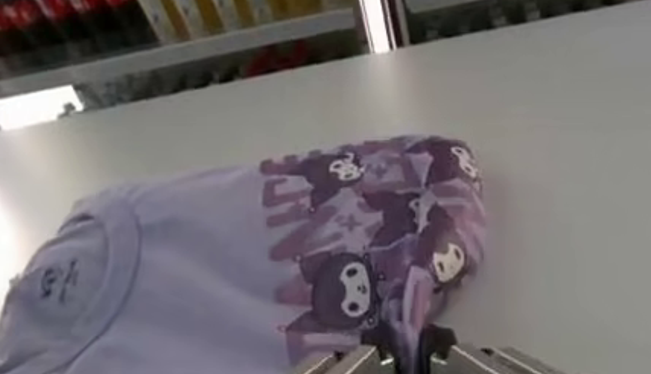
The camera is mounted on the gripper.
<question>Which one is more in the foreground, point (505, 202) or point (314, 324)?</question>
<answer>Point (314, 324), I think.</answer>
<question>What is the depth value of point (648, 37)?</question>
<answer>Around 41.9 centimetres.</answer>
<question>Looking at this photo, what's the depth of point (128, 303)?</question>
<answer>Estimated at 27.3 centimetres.</answer>
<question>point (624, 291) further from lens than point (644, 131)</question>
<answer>no</answer>
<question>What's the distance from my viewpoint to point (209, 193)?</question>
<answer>It's roughly 31.1 centimetres from the lens.</answer>
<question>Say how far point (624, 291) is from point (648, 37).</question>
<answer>roughly 30.6 centimetres</answer>
